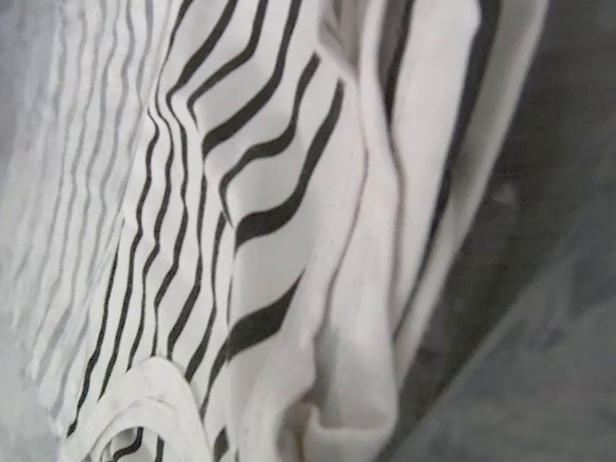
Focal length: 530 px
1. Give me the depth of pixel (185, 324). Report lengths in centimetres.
17.9 cm
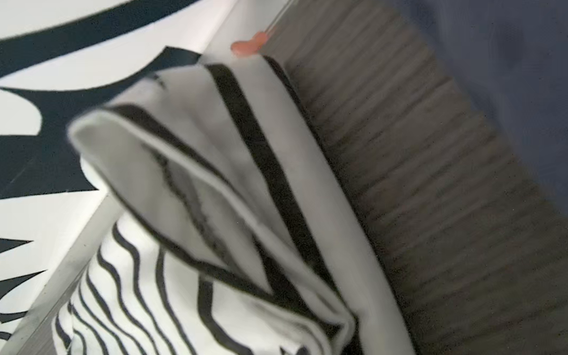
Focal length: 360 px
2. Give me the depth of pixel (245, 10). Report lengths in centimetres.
14.0 cm
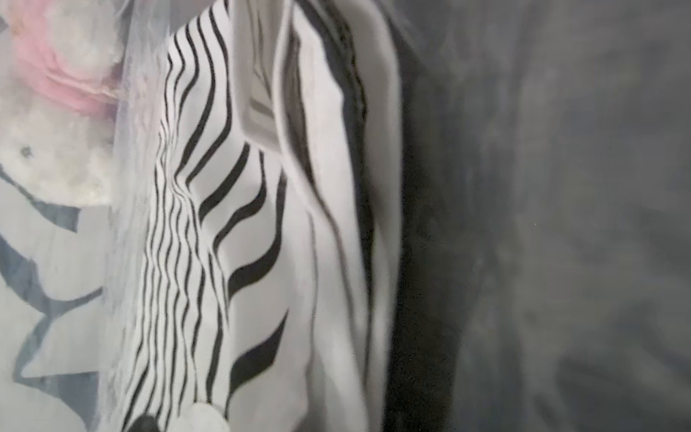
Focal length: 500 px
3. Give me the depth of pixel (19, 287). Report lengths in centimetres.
49.7 cm
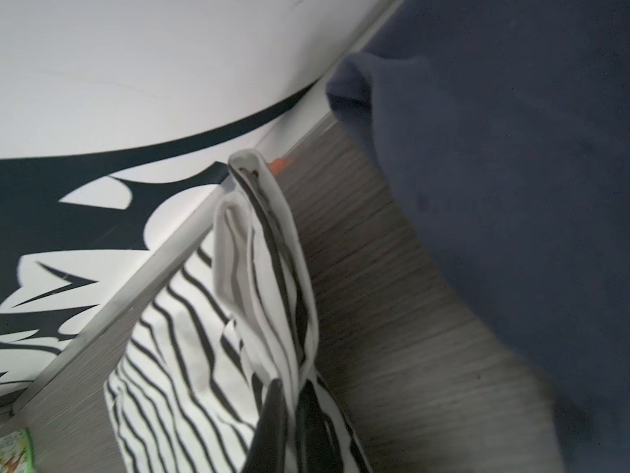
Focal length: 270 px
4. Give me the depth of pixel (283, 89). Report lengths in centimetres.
14.0 cm
